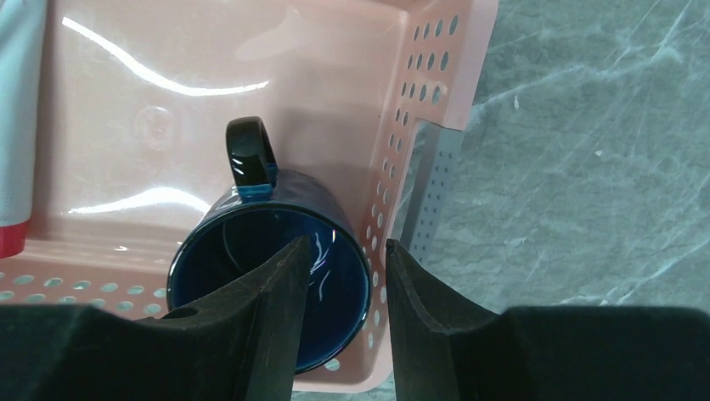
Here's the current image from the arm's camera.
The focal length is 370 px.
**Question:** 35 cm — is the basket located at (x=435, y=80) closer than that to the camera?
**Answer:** Yes.

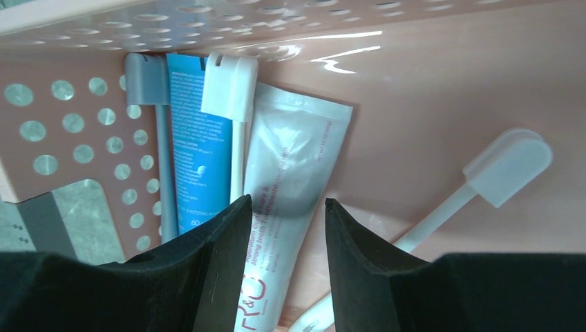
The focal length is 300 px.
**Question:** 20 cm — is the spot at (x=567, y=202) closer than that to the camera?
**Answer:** Yes.

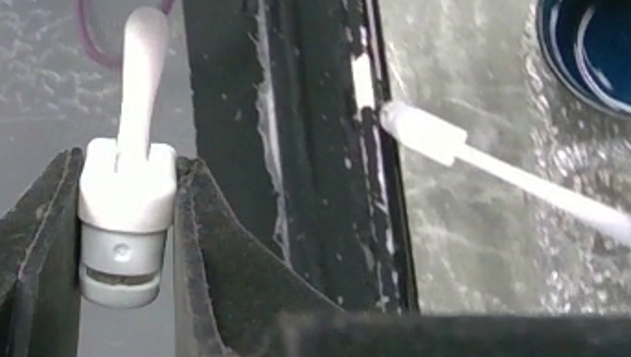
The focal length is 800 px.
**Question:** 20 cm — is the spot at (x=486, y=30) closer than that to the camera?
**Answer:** No.

